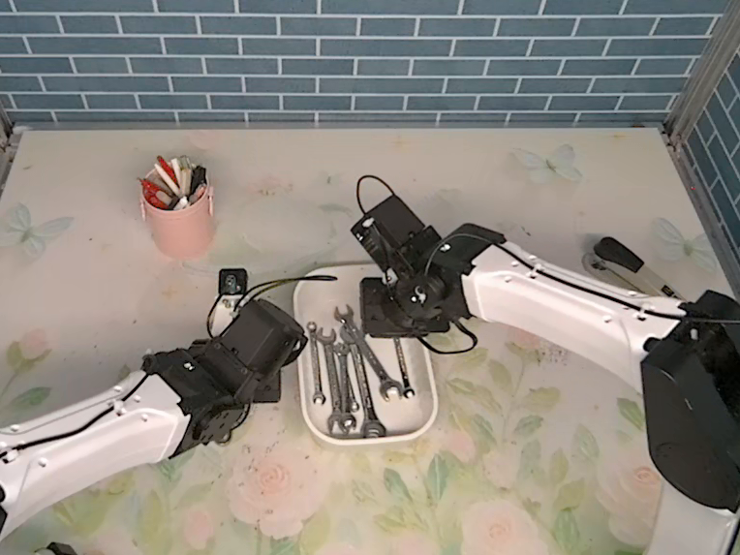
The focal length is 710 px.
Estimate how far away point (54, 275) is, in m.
1.051
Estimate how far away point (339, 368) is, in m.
0.943
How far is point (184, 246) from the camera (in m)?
1.065
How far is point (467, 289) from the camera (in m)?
0.634
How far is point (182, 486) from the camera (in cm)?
85.4
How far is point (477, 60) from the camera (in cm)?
116.2
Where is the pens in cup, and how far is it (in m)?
(176, 182), 1.032 m
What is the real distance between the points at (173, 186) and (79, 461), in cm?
56.7
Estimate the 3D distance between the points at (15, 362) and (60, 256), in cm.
17.6
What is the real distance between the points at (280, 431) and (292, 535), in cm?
12.2
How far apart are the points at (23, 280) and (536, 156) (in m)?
0.837
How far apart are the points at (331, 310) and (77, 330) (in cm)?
35.1
